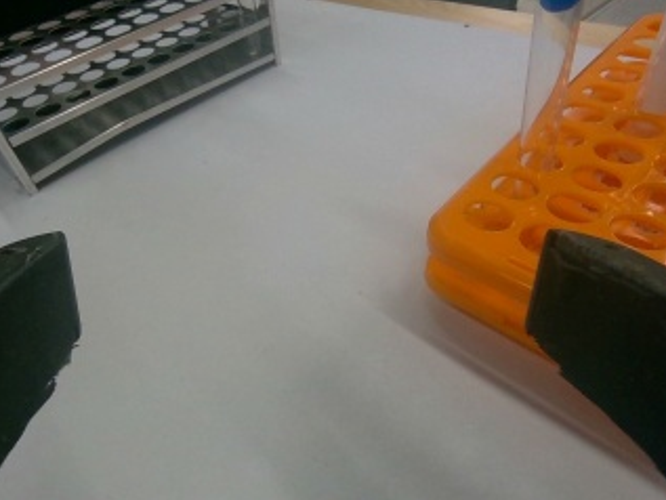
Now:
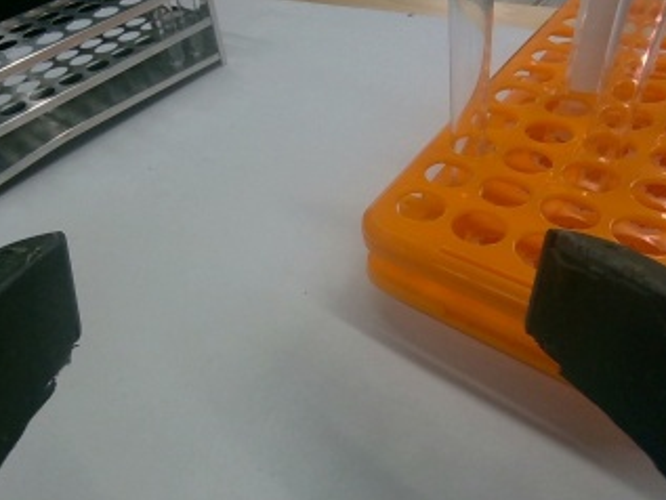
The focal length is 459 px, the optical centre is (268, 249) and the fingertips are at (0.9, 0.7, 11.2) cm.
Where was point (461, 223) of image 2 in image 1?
[528, 236]
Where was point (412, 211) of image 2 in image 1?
[479, 220]
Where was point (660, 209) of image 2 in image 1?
out of view
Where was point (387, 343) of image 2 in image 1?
[440, 347]
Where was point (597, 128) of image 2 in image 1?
out of view
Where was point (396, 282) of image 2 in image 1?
[455, 289]
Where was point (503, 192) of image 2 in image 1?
[570, 208]
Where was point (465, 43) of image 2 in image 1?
[542, 59]
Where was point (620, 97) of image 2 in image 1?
out of view
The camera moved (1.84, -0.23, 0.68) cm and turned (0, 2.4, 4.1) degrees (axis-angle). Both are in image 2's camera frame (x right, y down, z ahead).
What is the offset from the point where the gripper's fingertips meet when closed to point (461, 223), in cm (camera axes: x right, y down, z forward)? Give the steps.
Same point in image 1: (528, 236)
Lens distortion: small
Without the rotation = (528, 236) rotated by (0, -2.4, -4.1) degrees = (502, 219)
Parallax in x = 502 - 461 = 41 px
Pixels from centre = 502 - 268 = 234 px
Depth = (focal length × move right - pixels from centre × move ahead) / parallax = (459 × 1.84 - 234 × 0.68) / 41 = (844.56 - 159.12) / 41 = 685.44 / 41 = 16.7 cm
Right of the camera = (x - centre x) × depth / focal length = (461 - 268) × 16.7 / 459 = 7.0 cm
Down from the camera = (y - centre y) × depth / focal length = (223 - 249) × 16.7 / 459 = -0.9 cm
From the fingertips = (right, down, depth) - fingertips = (7.0, -0.9, 16.7) - (0.9, 0.7, 11.2) = (6.1, -1.6, 5.5) cm
Between the fingers? no
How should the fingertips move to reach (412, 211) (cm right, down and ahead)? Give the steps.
Same point in image 1: (479, 220)
Lens distortion: small
Without the rotation = (479, 220) rotated by (0, -2.4, -4.1) degrees = (454, 206)
Parallax in x = 454 - 412 = 42 px
Pixels from centre = 454 - 268 = 186 px
Depth = (focal length × move right - pixels from centre × move ahead) / parallax = (459 × 1.84 - 186 × 0.68) / 42 = (844.56 - 126.48) / 42 = 718.08 / 42 = 17.1 cm
Right of the camera = (x - centre x) × depth / focal length = (412 - 268) × 17.1 / 459 = 5.4 cm
Down from the camera = (y - centre y) × depth / focal length = (211 - 249) × 17.1 / 459 = -1.4 cm
From the fingertips = (right, down, depth) - fingertips = (5.4, -1.4, 17.1) - (0.9, 0.7, 11.2) = (4.5, -2.1, 5.9) cm
Between the fingers? no
